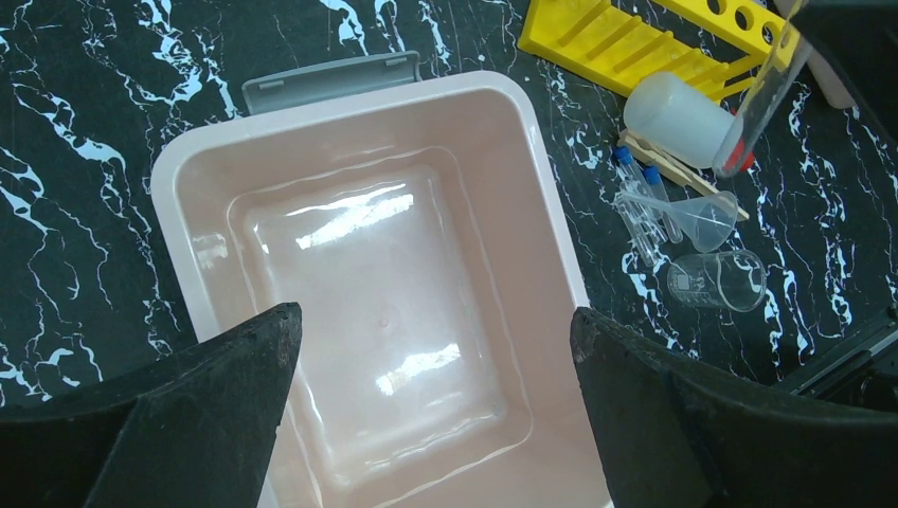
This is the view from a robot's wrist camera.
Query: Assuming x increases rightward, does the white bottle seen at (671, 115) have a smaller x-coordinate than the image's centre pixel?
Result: no
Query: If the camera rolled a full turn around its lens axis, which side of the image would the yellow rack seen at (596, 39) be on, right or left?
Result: right
